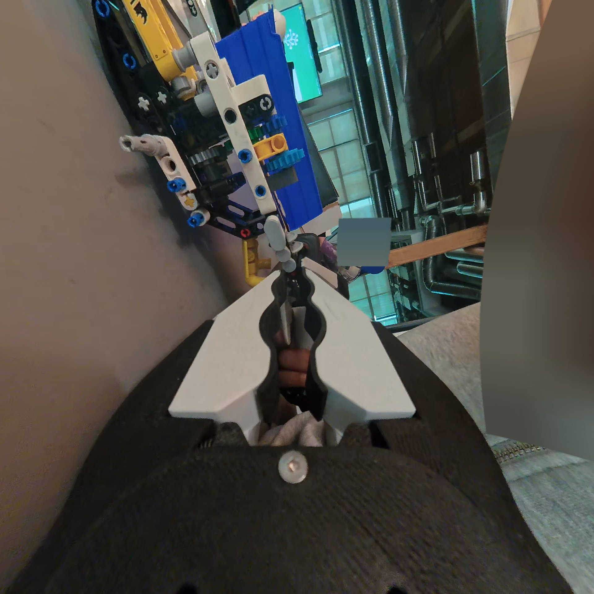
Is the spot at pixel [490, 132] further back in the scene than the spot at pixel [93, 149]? Yes
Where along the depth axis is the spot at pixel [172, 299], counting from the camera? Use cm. Around 11.0 cm.
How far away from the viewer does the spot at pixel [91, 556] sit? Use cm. Its depth is about 3.9 cm.
